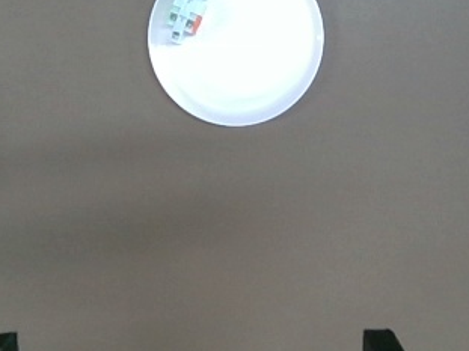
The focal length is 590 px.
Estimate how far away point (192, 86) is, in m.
0.630
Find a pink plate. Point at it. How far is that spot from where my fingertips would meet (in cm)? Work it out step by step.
Where the fingertips would meet: pixel (191, 342), depth: about 16.4 cm
Pink plate: pixel (257, 61), depth: about 62.4 cm
Ahead = object depth - fingertip depth = 62.4 - 16.4 = 46.0 cm
Right of the fingertips: about 4.0 cm
Down from the fingertips: about -13.4 cm
Total distance = sqrt(ahead^2 + right^2 + down^2) = sqrt(46.0^2 + 4.0^2 + (-13.4)^2) = 48.1 cm
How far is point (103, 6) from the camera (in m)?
0.628
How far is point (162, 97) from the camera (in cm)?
64.1
